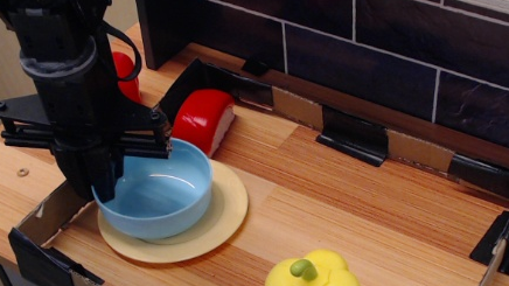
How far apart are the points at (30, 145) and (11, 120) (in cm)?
1.9
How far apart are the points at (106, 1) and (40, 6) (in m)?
0.05
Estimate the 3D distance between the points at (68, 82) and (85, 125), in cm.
3.9
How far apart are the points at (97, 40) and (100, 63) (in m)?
0.01
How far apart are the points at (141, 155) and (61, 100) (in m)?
0.06
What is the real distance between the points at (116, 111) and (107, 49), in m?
0.04
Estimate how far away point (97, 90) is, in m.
0.40
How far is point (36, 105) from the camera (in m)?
0.41
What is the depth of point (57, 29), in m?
0.35
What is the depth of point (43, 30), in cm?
35.2
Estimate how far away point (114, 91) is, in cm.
42.4
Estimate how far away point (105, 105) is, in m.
0.41
